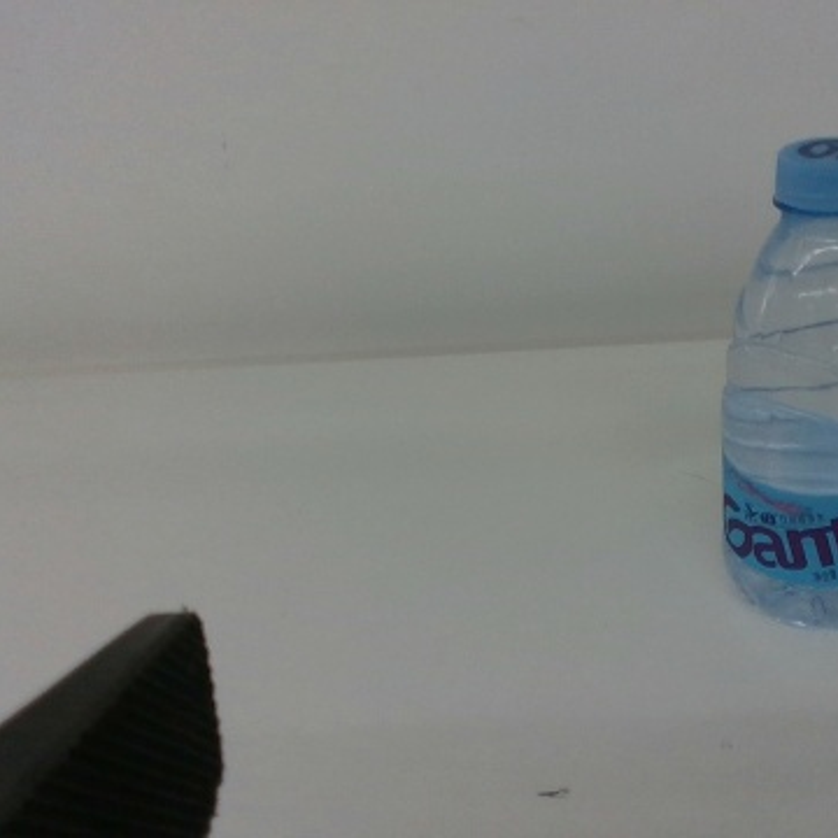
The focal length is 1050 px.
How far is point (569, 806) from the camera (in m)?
0.322
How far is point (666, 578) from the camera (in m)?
0.418
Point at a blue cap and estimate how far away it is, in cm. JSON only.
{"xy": [832, 166], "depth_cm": 30.7}
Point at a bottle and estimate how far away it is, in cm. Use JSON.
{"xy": [822, 399], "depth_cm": 32.8}
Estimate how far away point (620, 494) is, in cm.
47.3
